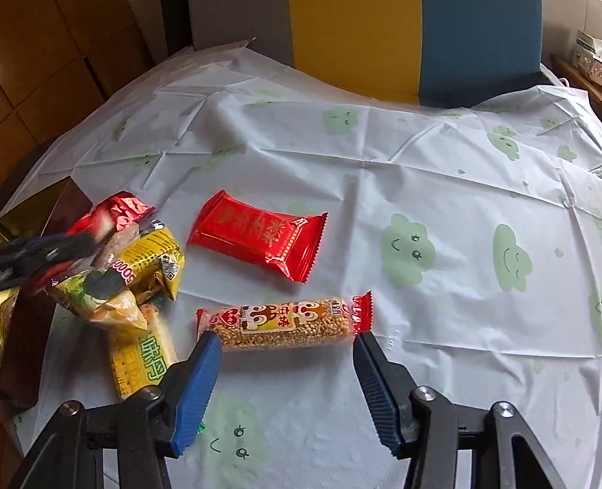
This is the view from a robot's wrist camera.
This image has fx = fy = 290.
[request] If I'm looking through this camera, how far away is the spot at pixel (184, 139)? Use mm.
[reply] That's 338 mm.
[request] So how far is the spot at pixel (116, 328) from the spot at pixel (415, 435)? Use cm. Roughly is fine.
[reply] About 18 cm, straight-line.
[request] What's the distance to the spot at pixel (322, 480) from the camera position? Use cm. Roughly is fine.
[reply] Looks like 13 cm.
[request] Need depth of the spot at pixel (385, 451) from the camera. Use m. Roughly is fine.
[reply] It's 0.13 m away.
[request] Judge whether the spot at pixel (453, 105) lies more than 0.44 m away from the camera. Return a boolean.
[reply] true
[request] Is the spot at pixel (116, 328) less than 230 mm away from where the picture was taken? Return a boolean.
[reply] true
